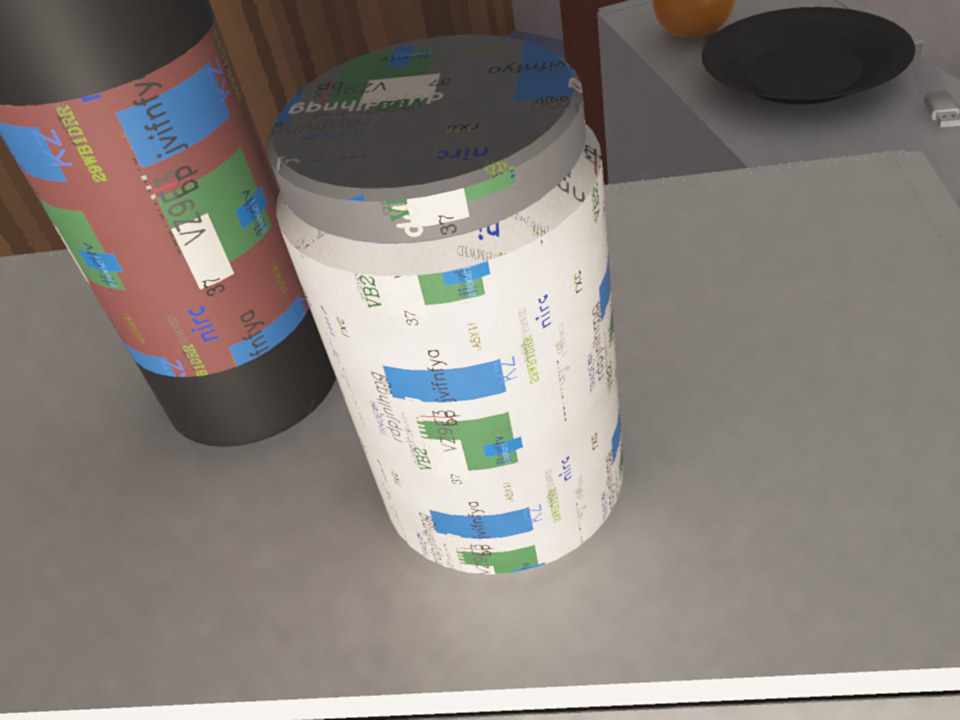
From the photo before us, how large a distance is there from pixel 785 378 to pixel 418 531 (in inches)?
5.98

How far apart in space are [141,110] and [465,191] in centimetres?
12.3

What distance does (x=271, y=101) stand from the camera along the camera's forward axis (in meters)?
3.37

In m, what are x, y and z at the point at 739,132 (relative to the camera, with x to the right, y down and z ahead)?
(0.179, -0.156, 0.607)

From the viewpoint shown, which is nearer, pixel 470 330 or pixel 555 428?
pixel 470 330

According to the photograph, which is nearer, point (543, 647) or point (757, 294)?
point (543, 647)

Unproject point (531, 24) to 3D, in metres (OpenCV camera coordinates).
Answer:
(0.242, -1.575, 4.139)

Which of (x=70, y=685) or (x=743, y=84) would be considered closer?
(x=70, y=685)

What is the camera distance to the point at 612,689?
26.0cm

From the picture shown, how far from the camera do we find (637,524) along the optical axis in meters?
0.30

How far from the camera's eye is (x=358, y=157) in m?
0.20

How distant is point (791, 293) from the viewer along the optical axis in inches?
14.40

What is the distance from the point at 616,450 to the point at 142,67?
184 mm

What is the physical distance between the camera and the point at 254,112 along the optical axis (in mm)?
3329

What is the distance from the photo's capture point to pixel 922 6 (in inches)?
114.98

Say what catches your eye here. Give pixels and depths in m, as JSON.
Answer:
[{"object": "plate", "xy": [808, 54], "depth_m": 0.662}]

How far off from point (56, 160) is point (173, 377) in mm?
93

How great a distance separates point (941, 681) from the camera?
0.825ft
